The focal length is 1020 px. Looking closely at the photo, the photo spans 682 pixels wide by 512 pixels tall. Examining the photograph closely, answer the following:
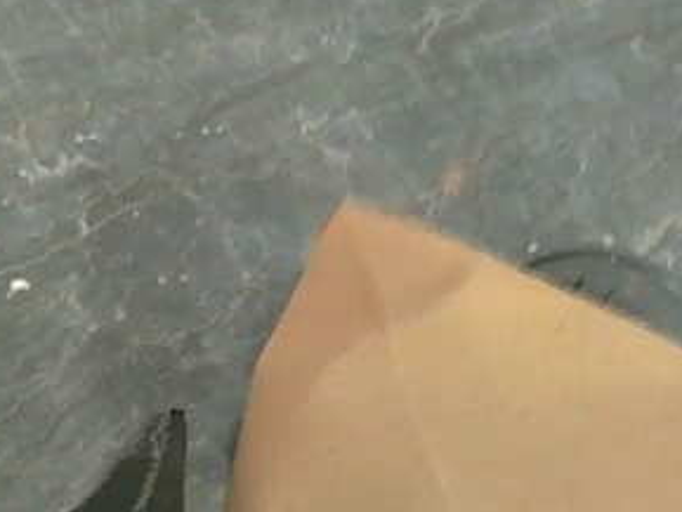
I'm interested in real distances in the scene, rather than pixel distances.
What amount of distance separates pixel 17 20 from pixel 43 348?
0.153m

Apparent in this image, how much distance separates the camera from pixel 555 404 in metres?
0.116

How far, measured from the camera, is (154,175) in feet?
1.543

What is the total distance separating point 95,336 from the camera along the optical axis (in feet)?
1.442

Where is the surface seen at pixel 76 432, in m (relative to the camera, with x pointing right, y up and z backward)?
(-0.114, -0.076, -0.425)

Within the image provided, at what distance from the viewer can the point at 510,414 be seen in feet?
0.372

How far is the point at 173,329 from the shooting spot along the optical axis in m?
0.455

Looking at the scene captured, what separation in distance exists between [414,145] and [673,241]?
0.165 m

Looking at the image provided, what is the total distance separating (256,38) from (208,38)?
25 millimetres

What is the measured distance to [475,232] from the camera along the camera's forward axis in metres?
0.537

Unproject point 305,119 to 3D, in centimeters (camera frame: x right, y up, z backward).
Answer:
(-1.9, 6.7, -51.2)

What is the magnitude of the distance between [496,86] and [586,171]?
68 mm

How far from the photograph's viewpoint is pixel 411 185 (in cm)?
52.8

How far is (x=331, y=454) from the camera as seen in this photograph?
0.366 ft

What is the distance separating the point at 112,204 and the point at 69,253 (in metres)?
0.031

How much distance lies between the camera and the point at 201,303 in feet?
1.524

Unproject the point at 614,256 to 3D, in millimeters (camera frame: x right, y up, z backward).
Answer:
(146, -1, -571)

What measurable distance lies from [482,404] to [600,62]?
52.0cm
